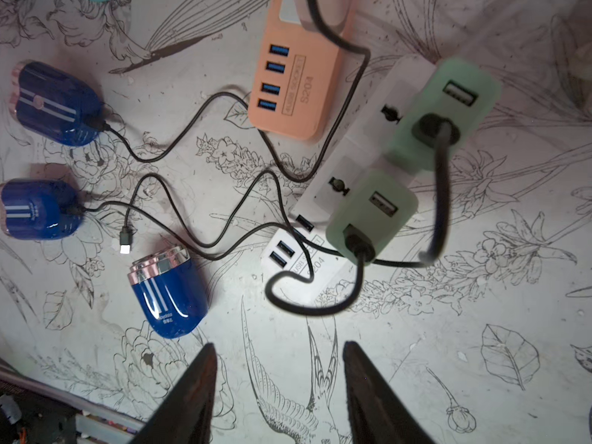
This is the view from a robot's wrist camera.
- gripper centering move for the white power strip at (359, 148): right 2 inches, up 2 inches
- the loose plug at (126, 242) horizontal side vs hand: left
- gripper advance to level with the loose plug at (126, 242): 6 inches
